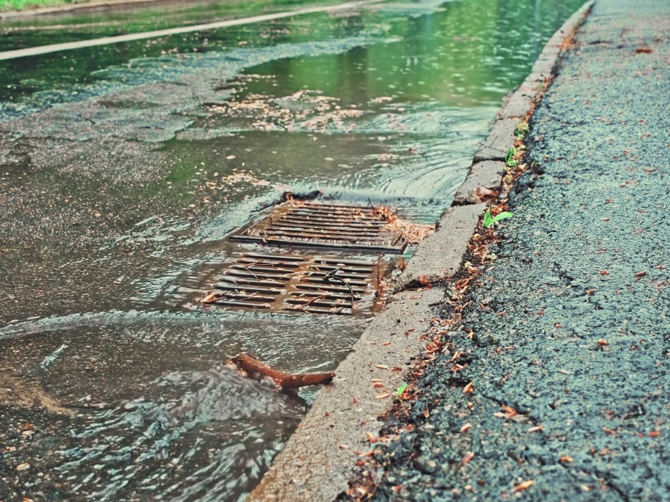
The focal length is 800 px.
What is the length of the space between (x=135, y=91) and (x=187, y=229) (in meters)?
3.99

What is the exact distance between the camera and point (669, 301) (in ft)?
8.92

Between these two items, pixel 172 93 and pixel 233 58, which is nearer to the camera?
pixel 172 93

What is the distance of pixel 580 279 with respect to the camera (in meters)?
2.97

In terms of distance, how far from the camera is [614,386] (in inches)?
87.2

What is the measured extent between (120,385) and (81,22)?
14.3 metres

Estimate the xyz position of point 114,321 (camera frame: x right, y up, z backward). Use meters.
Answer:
(-0.85, -0.27, -3.07)

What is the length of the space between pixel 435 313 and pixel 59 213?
7.63 ft

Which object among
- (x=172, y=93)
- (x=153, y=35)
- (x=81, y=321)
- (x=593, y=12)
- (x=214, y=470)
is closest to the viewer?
(x=214, y=470)

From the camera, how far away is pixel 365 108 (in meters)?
7.18

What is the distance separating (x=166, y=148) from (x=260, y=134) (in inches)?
30.6

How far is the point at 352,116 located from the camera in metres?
6.81

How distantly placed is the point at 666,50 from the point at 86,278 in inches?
298

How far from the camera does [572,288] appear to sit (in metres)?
2.90

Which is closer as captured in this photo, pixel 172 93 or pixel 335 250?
pixel 335 250

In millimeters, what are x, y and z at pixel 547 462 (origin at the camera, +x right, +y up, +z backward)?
(500, -498, -1906)

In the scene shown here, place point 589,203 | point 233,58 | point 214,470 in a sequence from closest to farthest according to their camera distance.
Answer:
1. point 214,470
2. point 589,203
3. point 233,58

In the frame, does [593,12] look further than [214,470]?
Yes

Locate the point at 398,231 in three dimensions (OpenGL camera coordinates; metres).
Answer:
(0.32, 0.10, -4.13)

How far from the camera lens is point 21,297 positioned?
3.25m

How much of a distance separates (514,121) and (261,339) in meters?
3.88

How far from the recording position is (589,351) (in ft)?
7.94

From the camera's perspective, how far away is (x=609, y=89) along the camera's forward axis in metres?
6.84
